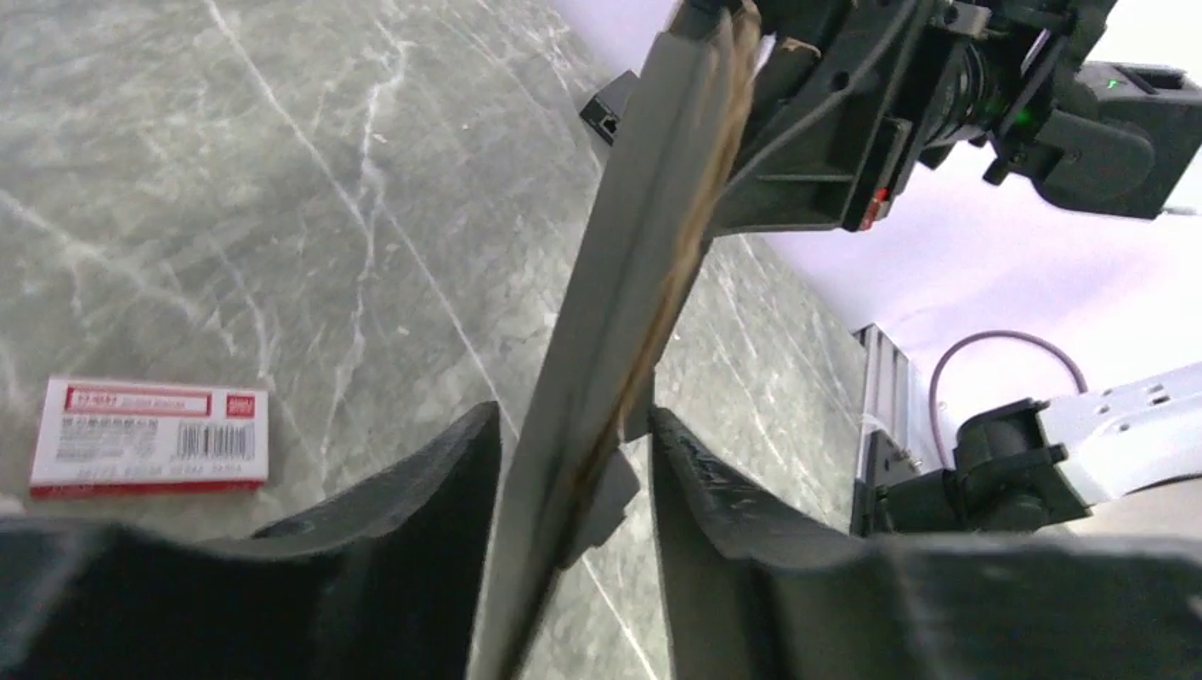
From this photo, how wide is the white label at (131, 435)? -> 4 centimetres
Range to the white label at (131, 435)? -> 21 centimetres
